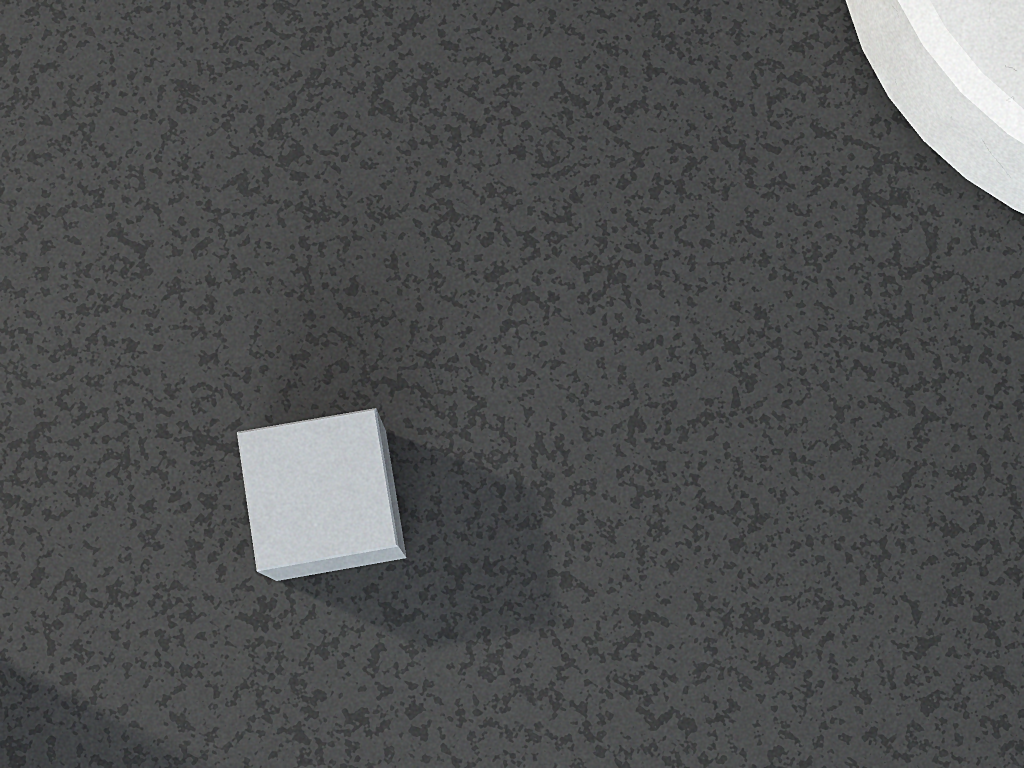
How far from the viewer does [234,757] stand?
304 mm

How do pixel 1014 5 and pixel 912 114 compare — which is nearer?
pixel 1014 5

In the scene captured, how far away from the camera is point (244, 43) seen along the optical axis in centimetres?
33.4

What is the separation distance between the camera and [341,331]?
0.322 m

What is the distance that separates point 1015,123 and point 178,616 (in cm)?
19.6

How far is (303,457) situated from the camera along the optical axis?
0.289 meters

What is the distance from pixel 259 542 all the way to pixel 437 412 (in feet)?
0.170

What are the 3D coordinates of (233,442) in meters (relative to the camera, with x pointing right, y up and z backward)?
(-0.059, -0.012, -0.317)

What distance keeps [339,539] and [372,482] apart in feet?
0.041

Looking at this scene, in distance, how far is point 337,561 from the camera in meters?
0.293

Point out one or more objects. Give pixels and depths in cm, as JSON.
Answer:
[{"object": "cube", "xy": [321, 495], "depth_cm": 28.7}]

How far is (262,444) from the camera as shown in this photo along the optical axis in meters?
0.289

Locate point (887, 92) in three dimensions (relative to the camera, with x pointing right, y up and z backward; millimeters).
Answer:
(82, 64, -329)

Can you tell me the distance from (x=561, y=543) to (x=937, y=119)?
0.119 meters

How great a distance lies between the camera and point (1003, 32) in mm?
299

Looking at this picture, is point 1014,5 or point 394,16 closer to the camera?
point 1014,5

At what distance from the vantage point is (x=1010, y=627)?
1.019 ft
